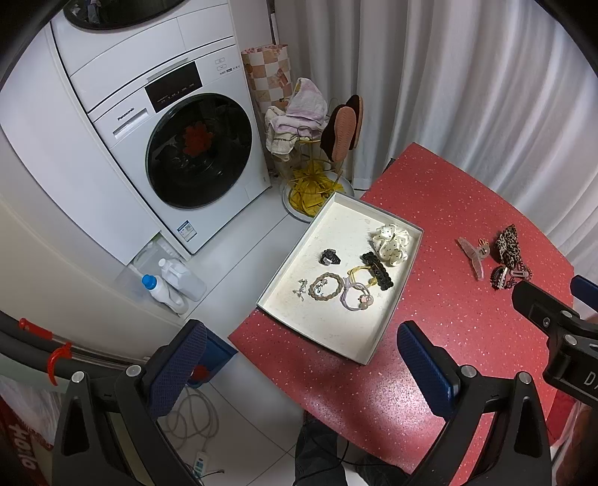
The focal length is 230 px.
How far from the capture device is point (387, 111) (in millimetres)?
777

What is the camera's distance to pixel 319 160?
1.236m

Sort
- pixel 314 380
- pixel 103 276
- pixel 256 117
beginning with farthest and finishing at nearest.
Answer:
pixel 256 117 → pixel 103 276 → pixel 314 380

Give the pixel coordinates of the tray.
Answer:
(325, 337)

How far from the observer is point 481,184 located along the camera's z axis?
525 millimetres

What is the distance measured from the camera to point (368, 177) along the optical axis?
115.5 cm

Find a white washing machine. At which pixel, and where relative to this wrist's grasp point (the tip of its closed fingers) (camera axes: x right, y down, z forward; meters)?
(161, 142), offset (-0.475, -0.421, 0.479)

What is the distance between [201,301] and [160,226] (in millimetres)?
399

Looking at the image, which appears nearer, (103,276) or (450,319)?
(450,319)

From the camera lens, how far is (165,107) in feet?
1.777

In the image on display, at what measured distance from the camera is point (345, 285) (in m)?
0.409

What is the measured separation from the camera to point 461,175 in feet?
1.780

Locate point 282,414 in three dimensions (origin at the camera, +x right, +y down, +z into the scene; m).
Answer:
(-0.074, 0.629, 0.766)

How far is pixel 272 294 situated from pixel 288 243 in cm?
72.5

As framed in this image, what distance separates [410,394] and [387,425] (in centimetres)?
6.6

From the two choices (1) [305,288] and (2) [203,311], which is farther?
(2) [203,311]

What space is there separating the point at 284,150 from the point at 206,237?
59.3 centimetres

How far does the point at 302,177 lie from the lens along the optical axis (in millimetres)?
1236

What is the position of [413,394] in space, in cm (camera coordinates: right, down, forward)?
(19.0, 23.4, 30.8)
